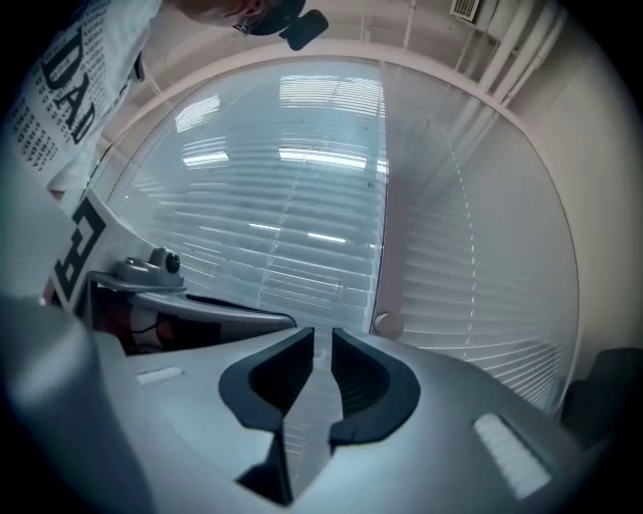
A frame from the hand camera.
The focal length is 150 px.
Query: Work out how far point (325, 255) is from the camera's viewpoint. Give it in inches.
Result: Depth: 8.5 inches.
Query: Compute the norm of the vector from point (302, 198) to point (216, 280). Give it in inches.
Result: approx 7.7 inches
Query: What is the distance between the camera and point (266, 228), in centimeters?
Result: Somewhere near 23.2 centimeters.
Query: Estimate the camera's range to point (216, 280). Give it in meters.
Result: Its depth is about 0.212 meters.
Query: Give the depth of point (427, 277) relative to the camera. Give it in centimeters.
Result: Maybe 19.5 centimeters.
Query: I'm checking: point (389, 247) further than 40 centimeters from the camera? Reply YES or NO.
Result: NO
